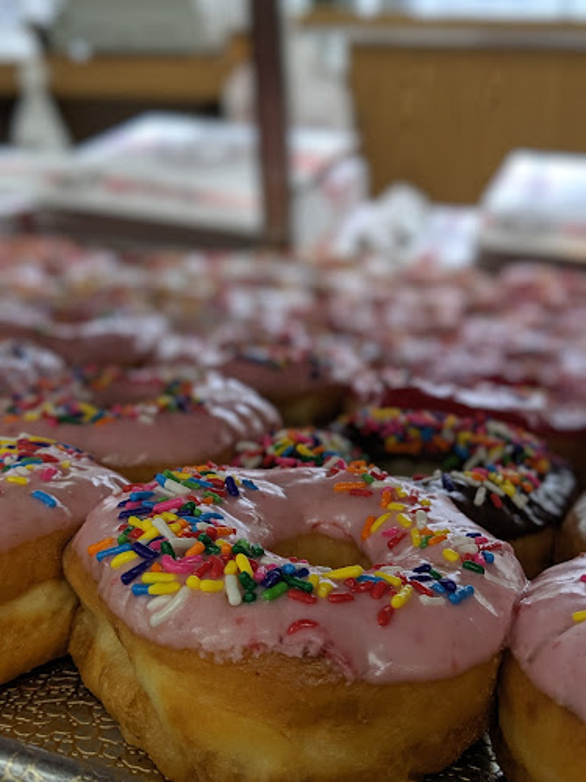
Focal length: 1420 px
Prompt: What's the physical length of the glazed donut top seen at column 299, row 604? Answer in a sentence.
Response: At full length, the glazed donut top seen at column 299, row 604 measures close to 4 inches.

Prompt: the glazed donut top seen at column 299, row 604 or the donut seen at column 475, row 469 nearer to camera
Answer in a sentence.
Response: Between the donut seen at column 475, row 469 and the glazed donut top seen at column 299, row 604, the nearer to the camera turns out to be the glazed donut top.

